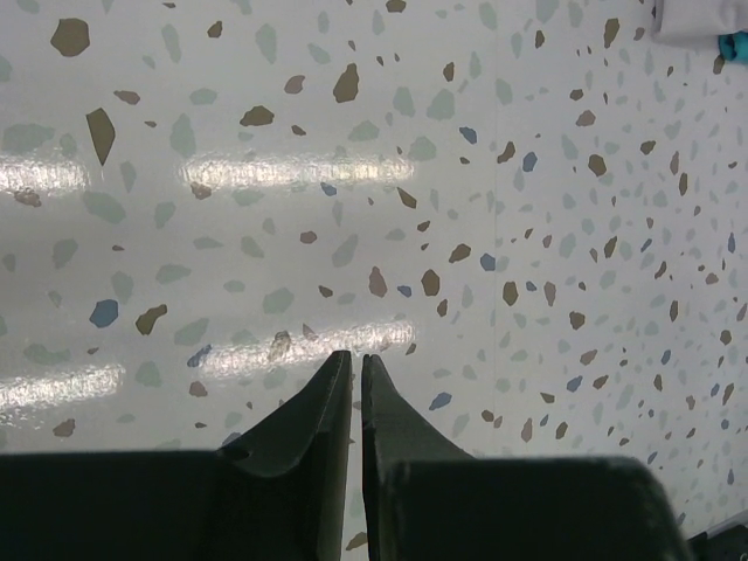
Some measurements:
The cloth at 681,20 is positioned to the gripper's right.
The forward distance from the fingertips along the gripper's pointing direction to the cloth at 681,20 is 32.2 centimetres.
